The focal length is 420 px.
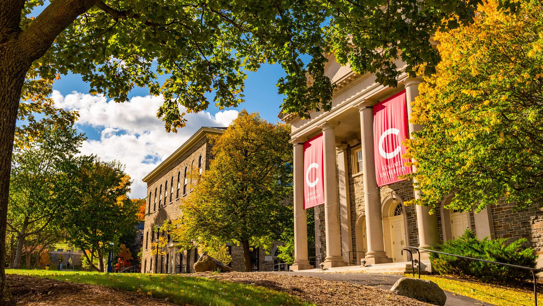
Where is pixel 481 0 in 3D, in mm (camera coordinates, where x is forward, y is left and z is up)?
(7848, -3934, 2853)

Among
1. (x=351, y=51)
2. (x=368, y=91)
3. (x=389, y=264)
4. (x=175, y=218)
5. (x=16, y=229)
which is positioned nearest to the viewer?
(x=351, y=51)

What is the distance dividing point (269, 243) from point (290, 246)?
3639 mm

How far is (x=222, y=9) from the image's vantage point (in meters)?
9.83

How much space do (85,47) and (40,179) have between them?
23.7 meters

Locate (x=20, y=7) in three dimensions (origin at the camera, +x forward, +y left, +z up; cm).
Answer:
(565, 339, 196)

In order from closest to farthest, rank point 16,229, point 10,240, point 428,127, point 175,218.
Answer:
point 428,127, point 16,229, point 10,240, point 175,218

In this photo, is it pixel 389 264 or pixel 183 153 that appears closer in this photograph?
pixel 389 264

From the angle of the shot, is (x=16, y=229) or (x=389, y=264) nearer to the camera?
(x=389, y=264)

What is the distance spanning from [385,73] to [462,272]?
842cm

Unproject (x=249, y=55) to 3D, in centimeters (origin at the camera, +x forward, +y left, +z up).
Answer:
(1105, 59, 257)

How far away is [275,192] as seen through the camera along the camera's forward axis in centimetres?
2966

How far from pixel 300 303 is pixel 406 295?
11.2 feet

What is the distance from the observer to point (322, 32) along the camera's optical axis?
34.8 ft

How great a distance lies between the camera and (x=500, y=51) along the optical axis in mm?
12070

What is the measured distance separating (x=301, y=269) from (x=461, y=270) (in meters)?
11.5

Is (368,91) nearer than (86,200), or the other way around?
(368,91)

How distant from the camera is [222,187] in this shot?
28062 mm

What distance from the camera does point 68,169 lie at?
30.0 m

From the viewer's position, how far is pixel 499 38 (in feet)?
39.8

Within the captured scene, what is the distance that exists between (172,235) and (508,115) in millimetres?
24842

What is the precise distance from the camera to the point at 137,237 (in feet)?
241

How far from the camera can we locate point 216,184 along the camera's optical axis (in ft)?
92.1
